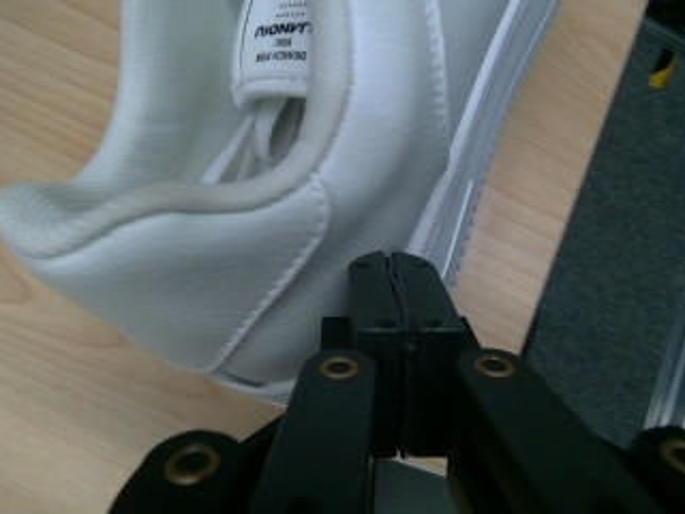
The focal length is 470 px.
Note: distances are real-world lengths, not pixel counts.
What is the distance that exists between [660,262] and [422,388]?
109.5cm

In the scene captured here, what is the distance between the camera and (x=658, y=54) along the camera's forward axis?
1.067m

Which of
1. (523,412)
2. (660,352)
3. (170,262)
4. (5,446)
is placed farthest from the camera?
(660,352)

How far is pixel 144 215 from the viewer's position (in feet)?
0.282

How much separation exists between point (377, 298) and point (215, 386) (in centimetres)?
11.1

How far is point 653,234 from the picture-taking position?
3.180 feet

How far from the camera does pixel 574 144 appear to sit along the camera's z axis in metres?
0.215

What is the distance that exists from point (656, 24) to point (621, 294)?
2.207 feet

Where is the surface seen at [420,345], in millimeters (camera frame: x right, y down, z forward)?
(13, 14, 76)

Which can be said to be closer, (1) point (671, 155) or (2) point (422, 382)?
(2) point (422, 382)

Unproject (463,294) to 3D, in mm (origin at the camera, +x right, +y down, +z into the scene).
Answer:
(50, 16, 192)

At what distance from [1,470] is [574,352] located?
939 mm

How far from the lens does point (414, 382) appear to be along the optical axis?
77mm

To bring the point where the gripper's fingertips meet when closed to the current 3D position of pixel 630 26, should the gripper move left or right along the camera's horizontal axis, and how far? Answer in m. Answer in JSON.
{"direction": "right", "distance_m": 0.139}

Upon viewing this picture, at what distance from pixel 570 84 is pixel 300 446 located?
0.229 metres

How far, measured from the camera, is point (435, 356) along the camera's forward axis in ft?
0.251

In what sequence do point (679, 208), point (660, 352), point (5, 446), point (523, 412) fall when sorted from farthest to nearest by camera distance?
point (679, 208)
point (660, 352)
point (5, 446)
point (523, 412)

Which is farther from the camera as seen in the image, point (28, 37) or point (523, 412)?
point (28, 37)

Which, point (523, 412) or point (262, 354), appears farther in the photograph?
point (262, 354)

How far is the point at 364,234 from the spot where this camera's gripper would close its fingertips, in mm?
13

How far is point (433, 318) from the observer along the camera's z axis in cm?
7.9

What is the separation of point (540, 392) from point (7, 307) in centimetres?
18.8

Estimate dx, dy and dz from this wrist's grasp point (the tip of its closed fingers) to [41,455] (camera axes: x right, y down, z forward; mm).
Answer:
(-116, 63, 51)

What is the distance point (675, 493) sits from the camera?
5.0cm

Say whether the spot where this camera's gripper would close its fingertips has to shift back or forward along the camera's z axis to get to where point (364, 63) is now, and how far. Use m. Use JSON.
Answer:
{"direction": "back", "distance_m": 0.018}

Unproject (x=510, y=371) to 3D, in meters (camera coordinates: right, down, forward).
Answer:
(0.025, 0.017, 0.069)

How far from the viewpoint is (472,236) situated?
200mm
